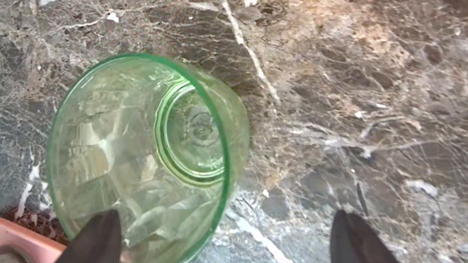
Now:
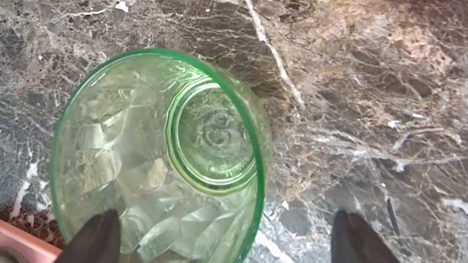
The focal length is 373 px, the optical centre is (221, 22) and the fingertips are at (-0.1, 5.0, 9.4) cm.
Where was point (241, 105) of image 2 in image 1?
[215, 102]
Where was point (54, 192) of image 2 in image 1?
[54, 190]
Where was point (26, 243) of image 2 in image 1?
[31, 240]
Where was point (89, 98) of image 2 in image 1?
[80, 100]
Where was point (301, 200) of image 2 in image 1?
[280, 188]
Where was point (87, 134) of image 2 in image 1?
[79, 132]
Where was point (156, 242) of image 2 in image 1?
[144, 227]
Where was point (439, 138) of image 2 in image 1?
[400, 125]
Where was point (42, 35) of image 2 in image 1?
[40, 47]
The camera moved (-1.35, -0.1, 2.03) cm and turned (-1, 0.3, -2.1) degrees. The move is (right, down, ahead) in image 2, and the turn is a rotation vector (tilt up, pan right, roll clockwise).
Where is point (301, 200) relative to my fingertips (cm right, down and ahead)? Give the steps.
Match in image 1: (280, 188)
Lens distortion: small
Without the rotation = (280, 188) rotated by (1, -0.3, 2.1) degrees = (272, 182)
Disparity in x = 272 - 301 = -29 px
Pixels from centre = 272 - 221 = 51 px
Depth = (focal length × move right - pixels from centre × move ahead) / disparity = (373 × (-1.35) - 51 × 2.03) / (-29) = (-503.55 - 103.53) / (-29) = -607.08 / (-29) = 20.9 cm
Right of the camera ≈ 4.5 cm
Down from the camera ≈ 9.4 cm
Offset = (right, down, depth) - fingertips = (4.5, 9.4, 20.9) - (-0.1, 5.0, 9.4) = (4.6, 4.4, 11.5) cm
Is that point where the fingertips would close? no
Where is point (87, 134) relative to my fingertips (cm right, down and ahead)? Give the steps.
Match in image 1: (79, 132)
Lens distortion: small, but non-square pixels can throw off triangulation
Depth ≈ 15.3 cm
Right of the camera ≈ -5.5 cm
Down from the camera ≈ 4.3 cm
Offset = (right, down, depth) - fingertips = (-5.5, 4.3, 15.3) - (-0.1, 5.0, 9.4) = (-5.4, -0.7, 5.9) cm
Is that point where the fingertips would close? no
